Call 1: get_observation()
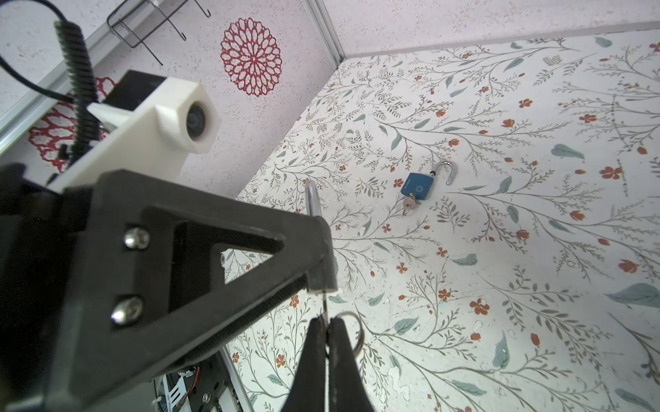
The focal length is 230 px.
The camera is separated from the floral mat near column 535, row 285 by 24.0 cm.
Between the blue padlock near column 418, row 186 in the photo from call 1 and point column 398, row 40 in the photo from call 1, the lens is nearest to the blue padlock near column 418, row 186 in the photo from call 1.
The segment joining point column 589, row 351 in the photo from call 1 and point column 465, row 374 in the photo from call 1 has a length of 10.3 cm.
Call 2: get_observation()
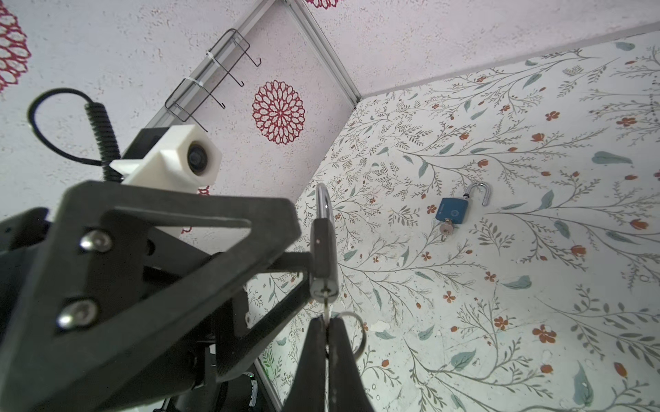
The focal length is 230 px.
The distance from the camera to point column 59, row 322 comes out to 6.1 cm.
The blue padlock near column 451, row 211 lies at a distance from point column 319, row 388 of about 34.9 cm.
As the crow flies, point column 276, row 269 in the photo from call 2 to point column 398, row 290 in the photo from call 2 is 27.6 cm.
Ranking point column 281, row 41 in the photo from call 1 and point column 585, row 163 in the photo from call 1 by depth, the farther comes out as point column 281, row 41 in the photo from call 1.
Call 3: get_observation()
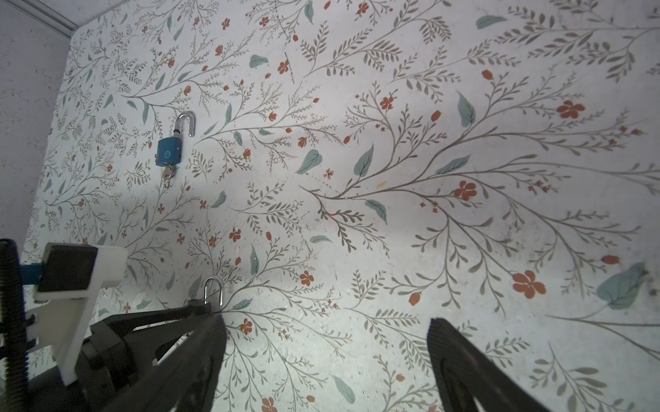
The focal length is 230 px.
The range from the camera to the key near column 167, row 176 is 33.7 cm.
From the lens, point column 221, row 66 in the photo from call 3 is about 33.1 cm away.
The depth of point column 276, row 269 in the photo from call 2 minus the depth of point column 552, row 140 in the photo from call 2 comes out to -19.4 cm.
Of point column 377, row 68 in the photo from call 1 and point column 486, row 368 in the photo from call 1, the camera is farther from point column 377, row 68 in the photo from call 1.
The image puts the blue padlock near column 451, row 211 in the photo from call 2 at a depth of 35.1 cm.
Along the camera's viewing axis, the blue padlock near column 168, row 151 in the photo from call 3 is 32.6 cm out.
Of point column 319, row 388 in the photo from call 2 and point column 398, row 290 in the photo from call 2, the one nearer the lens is point column 319, row 388 in the photo from call 2.
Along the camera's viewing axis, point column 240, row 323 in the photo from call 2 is 13.0 cm out.
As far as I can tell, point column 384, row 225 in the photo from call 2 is 43.5 cm from the camera.
